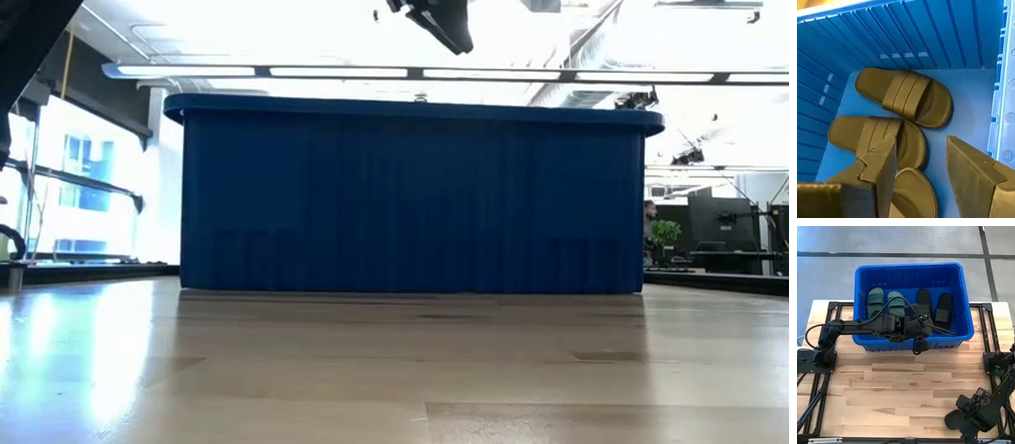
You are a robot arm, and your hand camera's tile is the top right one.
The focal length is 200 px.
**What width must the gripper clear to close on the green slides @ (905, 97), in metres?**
0.098 metres

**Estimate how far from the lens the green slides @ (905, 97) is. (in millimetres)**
396 millimetres

